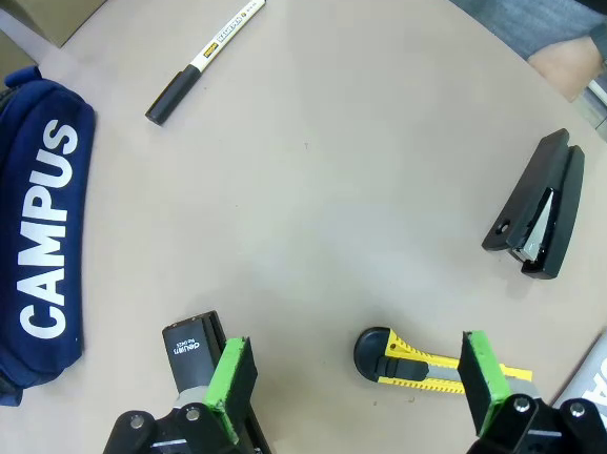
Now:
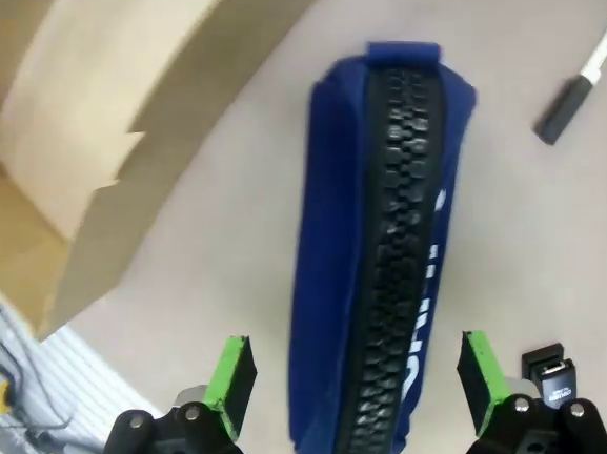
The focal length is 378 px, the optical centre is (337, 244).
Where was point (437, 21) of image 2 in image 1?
[97, 67]
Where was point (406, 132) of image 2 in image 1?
out of view
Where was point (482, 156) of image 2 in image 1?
[113, 147]
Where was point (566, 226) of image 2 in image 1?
[188, 189]
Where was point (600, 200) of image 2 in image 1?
[223, 161]
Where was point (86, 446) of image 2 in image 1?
out of view
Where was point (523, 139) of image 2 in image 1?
[145, 128]
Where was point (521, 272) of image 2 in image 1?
[150, 237]
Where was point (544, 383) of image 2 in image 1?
[165, 335]
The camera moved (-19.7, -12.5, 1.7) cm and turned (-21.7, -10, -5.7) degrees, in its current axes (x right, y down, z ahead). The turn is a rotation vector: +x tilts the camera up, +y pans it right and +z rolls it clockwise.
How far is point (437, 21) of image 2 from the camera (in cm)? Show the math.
Same point in image 1: (97, 67)
Lens distortion: too large to triangulate
Depth by eye: about 18.4 cm
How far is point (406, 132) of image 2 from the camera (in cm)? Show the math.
Same point in image 1: out of view, so can't triangulate
Depth by eye: about 12.5 cm
